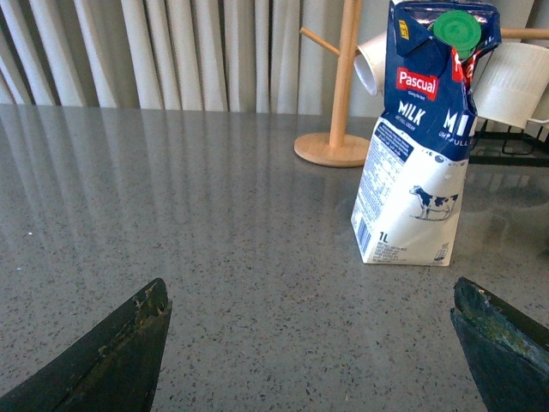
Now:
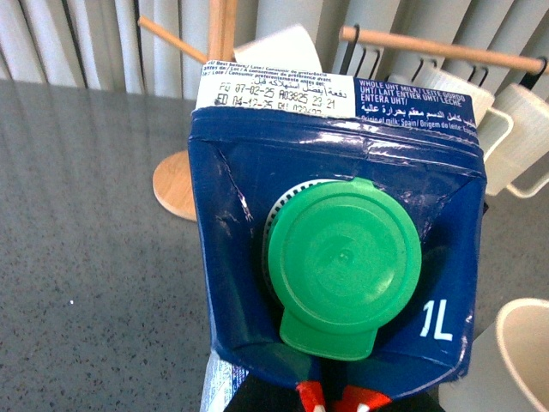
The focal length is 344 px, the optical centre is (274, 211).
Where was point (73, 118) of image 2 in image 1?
[227, 124]
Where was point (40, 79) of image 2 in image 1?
[200, 108]
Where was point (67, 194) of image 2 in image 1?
[239, 155]
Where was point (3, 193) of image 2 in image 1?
[202, 154]
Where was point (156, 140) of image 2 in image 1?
[287, 132]
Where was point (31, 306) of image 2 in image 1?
[241, 196]
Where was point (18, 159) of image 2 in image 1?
[203, 141]
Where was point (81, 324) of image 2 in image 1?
[274, 203]
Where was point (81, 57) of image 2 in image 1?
[228, 87]
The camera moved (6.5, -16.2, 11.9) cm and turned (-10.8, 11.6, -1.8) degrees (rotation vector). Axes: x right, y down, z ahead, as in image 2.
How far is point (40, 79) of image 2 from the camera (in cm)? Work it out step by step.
Match in image 1: (200, 108)
Lens distortion: small
Corrected for the turn = (200, 108) rotated by (10.8, -11.6, 1.8) degrees = (118, 17)
Parallax in x = 118 - 40 = 78 px
Pixels from centre = 118 - 274 = -156 px
Depth = (focal length * move right - pixels from centre * move ahead) / parallax = (344 * 6.5 - (-156) * 11.9) / 78 = (2236 - (-1856.4)) / 78 = 4092.4 / 78 = 52.5 cm
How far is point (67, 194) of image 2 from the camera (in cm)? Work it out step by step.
Match in image 1: (239, 155)
Lens distortion: small
Corrected for the turn = (239, 155) rotated by (10.8, -11.6, 1.8) degrees = (165, 79)
Parallax in y = 79 - 194 = -115 px
Pixels from centre = 79 - 211 = -132 px
Depth = (focal length * move down - pixels from centre * move ahead) / parallax = (344 * (-16.2) - (-132) * 11.9) / (-115) = (-5572.8 - (-1570.8)) / (-115) = -4002 / (-115) = 34.8 cm
